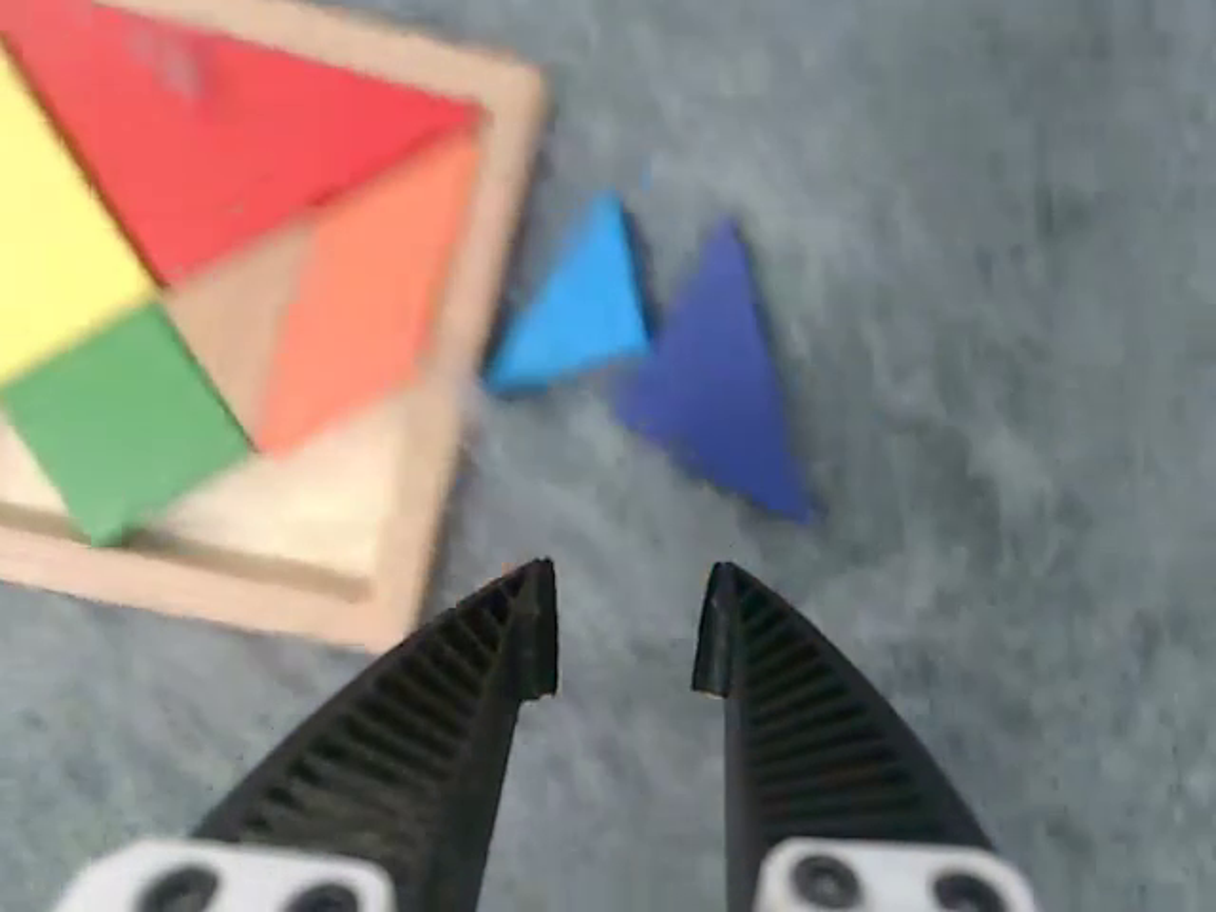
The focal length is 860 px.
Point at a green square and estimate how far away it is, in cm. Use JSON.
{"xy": [124, 422], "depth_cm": 16.3}
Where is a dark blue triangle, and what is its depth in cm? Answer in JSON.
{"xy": [703, 398], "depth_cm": 17.3}
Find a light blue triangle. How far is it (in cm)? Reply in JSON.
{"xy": [584, 322], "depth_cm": 17.1}
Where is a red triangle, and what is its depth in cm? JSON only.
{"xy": [204, 133], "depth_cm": 16.2}
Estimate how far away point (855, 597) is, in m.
0.18
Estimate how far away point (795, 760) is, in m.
0.09
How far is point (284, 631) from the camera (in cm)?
16.8
